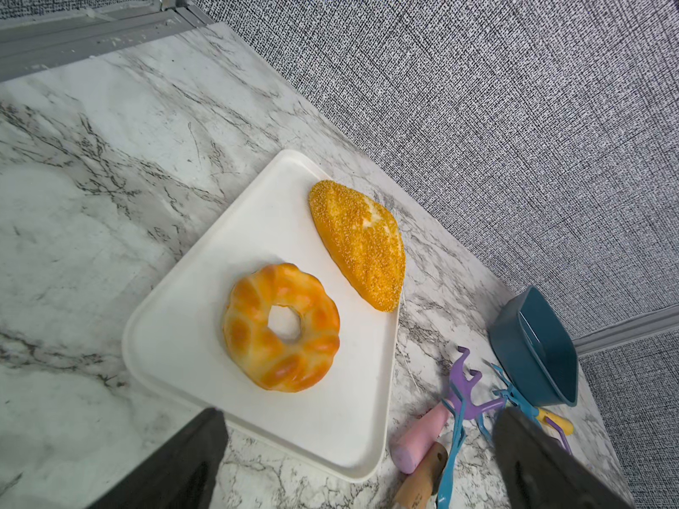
hmm, the white tray at pixel [325, 423]... left of my hand or right?
left
Tell me whether the white tray at pixel [325, 423] is above or below the gripper axis in the wrist view, and how far. Use mm.
down 134 mm
